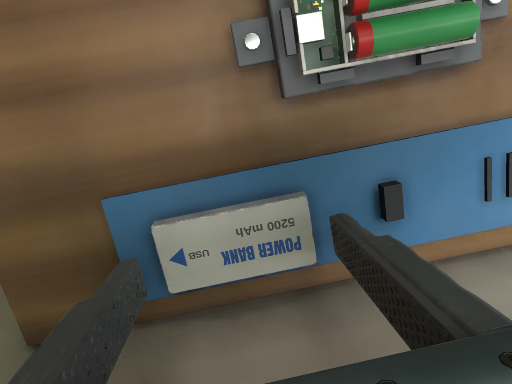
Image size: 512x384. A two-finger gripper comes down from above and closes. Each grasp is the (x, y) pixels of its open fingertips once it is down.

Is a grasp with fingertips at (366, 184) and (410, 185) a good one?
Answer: Yes

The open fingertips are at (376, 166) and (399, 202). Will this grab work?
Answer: No

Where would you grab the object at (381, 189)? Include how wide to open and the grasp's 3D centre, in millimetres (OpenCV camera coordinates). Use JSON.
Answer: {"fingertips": [[362, 204], [414, 194]], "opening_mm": 35, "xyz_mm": [87, 5, 232]}

